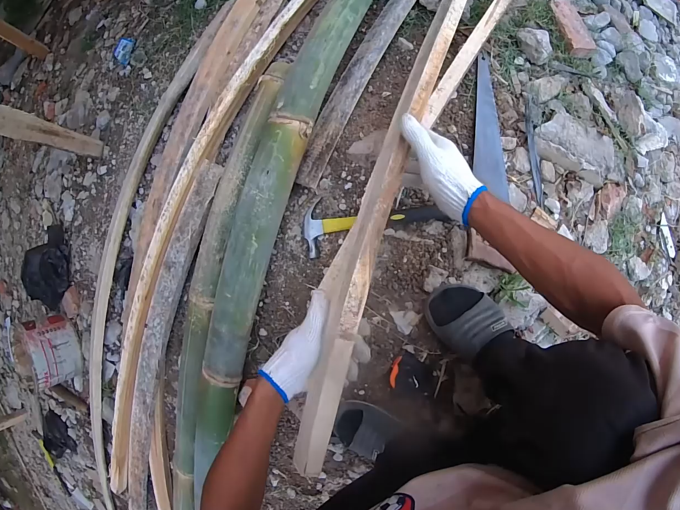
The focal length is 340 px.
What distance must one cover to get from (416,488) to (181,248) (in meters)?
0.518

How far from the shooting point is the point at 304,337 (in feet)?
1.358

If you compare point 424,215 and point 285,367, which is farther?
point 424,215

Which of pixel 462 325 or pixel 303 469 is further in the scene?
pixel 462 325

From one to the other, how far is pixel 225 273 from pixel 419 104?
0.369 meters

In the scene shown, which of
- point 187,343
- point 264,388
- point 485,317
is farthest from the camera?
point 187,343

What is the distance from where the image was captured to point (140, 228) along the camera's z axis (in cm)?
59.2

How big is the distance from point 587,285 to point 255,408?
1.325ft

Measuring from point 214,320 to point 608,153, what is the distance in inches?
30.09

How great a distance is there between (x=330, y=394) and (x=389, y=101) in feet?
1.582

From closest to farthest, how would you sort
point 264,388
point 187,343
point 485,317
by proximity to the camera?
point 264,388
point 485,317
point 187,343

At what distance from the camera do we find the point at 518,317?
0.541m

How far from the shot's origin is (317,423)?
1.279 ft

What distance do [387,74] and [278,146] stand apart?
260 mm

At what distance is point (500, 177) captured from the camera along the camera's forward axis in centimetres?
52.6

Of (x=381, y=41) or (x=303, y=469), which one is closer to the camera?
(x=303, y=469)

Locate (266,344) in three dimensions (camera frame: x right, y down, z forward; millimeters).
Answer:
(-136, 159, 590)

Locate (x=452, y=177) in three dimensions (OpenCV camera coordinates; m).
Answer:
(0.130, -0.092, 0.377)

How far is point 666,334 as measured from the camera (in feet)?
0.585

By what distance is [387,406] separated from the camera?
0.580 meters

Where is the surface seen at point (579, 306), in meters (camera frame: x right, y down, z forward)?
(0.264, 0.062, 0.310)

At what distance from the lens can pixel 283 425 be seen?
60.3 centimetres

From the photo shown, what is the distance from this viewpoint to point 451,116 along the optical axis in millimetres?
544
